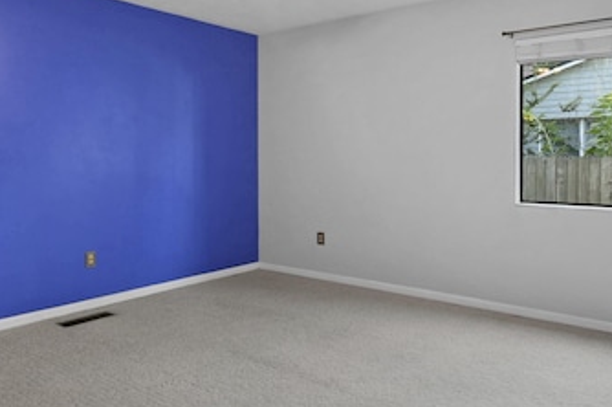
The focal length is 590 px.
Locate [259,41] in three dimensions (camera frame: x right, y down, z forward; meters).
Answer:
(-0.47, -1.60, 5.79)

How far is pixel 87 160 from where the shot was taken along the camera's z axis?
170 inches

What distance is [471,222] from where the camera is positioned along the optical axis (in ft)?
15.0

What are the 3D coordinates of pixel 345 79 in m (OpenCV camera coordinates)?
(0.33, -1.08, 5.19)

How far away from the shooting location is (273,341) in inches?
144

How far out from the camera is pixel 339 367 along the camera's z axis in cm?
325

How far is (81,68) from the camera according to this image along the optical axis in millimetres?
4250

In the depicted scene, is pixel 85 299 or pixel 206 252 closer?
pixel 85 299

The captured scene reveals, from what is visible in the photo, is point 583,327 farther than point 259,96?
No

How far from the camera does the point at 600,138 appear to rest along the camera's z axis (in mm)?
4165

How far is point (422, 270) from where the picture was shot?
4833 mm

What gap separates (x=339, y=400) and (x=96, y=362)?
4.60 ft

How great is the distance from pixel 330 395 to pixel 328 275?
2.56 metres

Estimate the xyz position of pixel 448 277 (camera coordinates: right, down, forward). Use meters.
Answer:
(1.09, 0.58, 4.71)

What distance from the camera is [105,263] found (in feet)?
14.7

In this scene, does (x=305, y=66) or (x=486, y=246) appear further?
(x=305, y=66)

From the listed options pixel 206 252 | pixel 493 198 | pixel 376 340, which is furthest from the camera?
pixel 206 252

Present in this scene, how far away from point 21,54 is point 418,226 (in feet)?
10.6

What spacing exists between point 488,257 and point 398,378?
1714 mm

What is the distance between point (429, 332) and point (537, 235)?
1.10 metres

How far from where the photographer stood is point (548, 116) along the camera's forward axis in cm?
436

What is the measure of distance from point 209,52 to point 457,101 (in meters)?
2.23

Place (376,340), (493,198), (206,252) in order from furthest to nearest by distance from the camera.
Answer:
(206,252), (493,198), (376,340)
